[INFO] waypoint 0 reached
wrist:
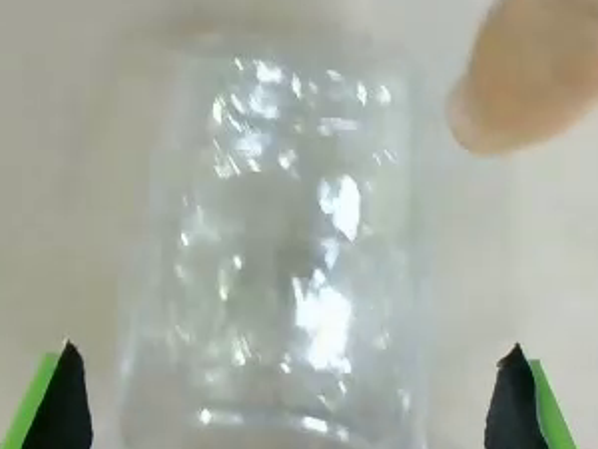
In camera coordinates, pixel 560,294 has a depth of 21.5 cm.
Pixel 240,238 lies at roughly 19.1 cm from the camera.
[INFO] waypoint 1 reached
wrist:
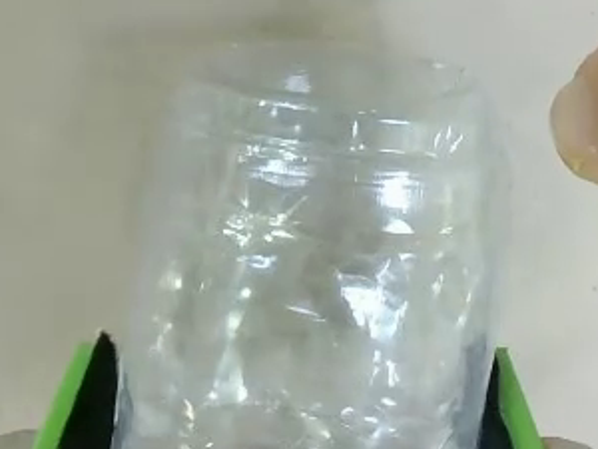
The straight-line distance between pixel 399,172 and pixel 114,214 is 6.1 cm.
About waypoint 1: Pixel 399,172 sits 14.7 cm from the camera.
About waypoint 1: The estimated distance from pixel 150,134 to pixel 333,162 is 3.8 cm.
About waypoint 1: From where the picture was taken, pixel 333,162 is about 14.5 cm away.
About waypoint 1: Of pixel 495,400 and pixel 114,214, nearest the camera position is pixel 495,400.
